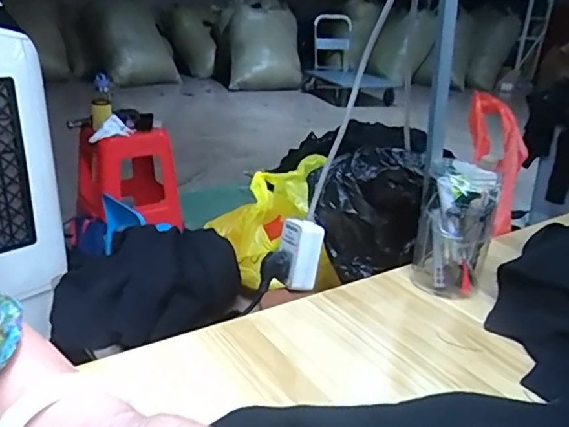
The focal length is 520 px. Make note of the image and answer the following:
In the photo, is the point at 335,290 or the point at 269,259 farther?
the point at 269,259

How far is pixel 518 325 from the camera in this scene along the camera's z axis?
1.836ft

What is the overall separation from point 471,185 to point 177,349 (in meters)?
0.373

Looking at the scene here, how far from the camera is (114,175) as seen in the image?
6.738 feet

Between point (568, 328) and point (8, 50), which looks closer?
point (568, 328)

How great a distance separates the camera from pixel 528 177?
8.269 feet

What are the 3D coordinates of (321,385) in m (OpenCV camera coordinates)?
(0.034, 0.158, 0.480)

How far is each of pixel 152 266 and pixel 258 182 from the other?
9.26 inches

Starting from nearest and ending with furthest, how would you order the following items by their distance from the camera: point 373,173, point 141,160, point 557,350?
point 557,350, point 373,173, point 141,160

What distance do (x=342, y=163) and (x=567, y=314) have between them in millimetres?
323

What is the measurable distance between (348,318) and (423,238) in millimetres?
152

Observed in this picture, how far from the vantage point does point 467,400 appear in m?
0.382

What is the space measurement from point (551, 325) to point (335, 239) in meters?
0.272

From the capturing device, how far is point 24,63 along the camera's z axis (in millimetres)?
1089

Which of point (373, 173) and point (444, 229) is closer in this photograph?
point (444, 229)

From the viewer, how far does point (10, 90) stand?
1066 mm

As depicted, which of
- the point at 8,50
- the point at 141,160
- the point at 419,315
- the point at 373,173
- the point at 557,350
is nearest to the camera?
the point at 557,350

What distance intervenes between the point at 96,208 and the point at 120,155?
0.813ft

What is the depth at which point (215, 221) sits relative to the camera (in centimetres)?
108.3

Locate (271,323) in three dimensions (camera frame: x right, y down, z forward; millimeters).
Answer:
(-14, 118, 557)

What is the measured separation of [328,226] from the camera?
2.282ft

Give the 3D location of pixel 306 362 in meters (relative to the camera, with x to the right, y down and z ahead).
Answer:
(0.022, 0.145, 0.505)

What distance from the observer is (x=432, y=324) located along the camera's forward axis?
22.69 inches
